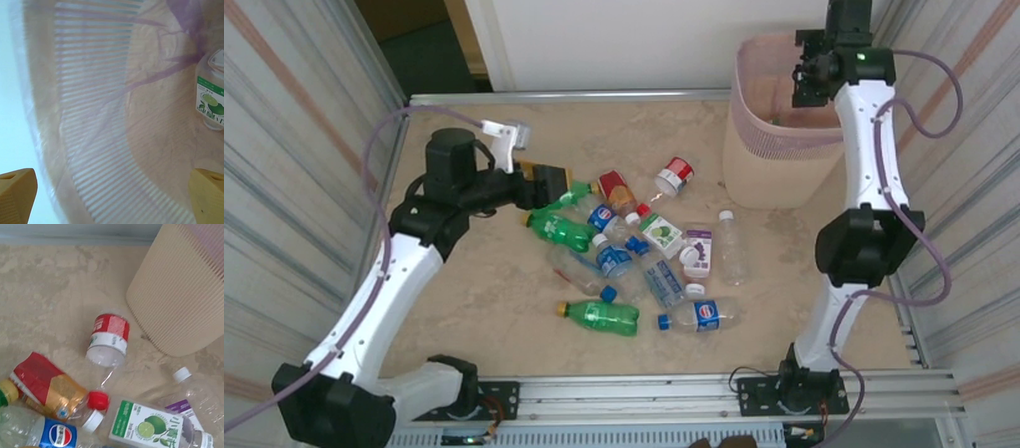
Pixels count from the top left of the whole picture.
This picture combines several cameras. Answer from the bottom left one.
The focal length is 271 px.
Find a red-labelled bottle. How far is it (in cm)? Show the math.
Pixel: (109, 337)
Endpoints: (88, 346), (125, 353)
Span in the image = sqrt((125 - 88)**2 + (353 - 346)**2) = 38 px
Physical span ~ 5.8 cm
Distance from the camera = focal length * physical span / span in the image = 271 * 5.8 / 38 = 41.4 cm
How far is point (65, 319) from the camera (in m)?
0.481
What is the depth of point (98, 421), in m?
0.362
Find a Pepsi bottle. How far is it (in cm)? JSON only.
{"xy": [61, 438], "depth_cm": 30.7}
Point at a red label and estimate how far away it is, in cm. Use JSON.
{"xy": [49, 390], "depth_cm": 33.6}
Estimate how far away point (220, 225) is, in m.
0.366
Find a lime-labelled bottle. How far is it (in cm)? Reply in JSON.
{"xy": [153, 431], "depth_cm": 37.3}
